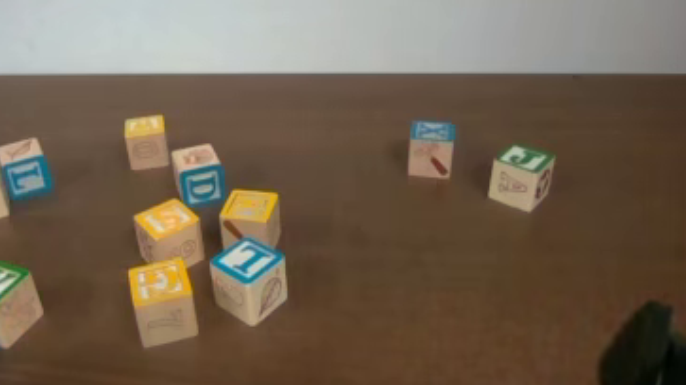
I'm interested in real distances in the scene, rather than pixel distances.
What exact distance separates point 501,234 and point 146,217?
0.222 metres

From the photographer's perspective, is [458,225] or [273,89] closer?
[458,225]

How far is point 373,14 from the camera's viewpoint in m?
0.588

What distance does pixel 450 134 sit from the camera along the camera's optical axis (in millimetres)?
452

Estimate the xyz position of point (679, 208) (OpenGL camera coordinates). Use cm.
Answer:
(21.9, -0.9, -43.4)

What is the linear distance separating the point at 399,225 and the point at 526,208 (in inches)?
3.37

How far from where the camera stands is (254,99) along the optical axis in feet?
1.885

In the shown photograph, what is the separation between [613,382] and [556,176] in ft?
1.260

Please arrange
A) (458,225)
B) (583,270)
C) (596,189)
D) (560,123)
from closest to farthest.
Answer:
(583,270) → (458,225) → (596,189) → (560,123)

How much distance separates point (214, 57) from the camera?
0.614 m

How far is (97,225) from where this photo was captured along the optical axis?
405 mm

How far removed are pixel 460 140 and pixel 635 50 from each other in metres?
0.227

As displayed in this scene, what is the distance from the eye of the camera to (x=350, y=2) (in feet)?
1.909

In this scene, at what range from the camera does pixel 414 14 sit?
588 mm

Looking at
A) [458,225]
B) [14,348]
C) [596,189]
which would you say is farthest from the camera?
[596,189]

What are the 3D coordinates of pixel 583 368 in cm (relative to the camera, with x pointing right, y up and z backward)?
(11.4, -8.4, -31.8)

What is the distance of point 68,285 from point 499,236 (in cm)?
26.8

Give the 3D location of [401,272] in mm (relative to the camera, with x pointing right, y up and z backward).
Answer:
(33, -47, -374)

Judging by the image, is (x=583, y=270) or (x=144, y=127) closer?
(x=583, y=270)

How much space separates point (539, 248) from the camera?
1.299ft

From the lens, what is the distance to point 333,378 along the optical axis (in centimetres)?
30.8

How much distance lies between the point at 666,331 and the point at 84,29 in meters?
0.621

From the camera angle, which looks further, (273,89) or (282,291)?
(273,89)
